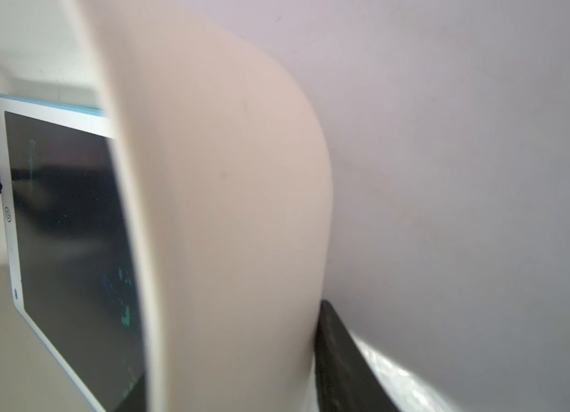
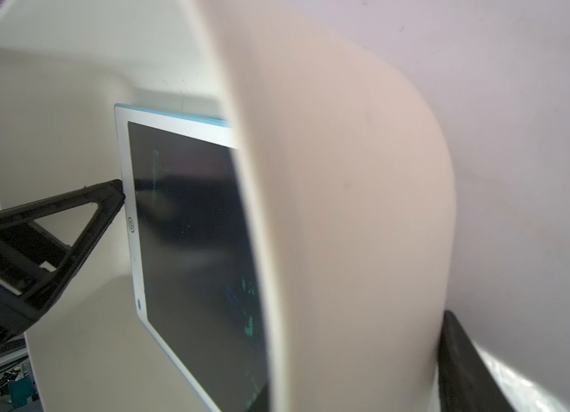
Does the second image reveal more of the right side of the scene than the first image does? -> No.
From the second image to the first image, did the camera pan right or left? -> Right.
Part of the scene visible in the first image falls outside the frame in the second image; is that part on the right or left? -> Right.
